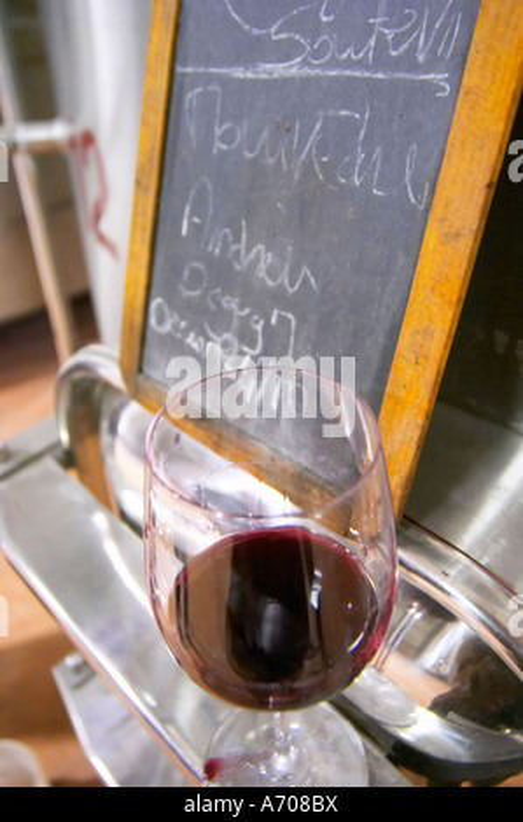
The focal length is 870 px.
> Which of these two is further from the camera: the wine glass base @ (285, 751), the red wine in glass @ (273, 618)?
The wine glass base, it's more distant.
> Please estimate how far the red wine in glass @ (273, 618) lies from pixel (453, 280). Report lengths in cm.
They're about 11.8 cm apart.
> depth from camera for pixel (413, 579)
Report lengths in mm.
It's 297 mm away.
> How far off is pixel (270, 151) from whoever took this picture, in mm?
Around 329 mm.
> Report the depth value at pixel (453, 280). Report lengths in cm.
Estimated at 27.1 cm.
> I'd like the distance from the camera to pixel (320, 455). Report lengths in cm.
31.9 cm from the camera.
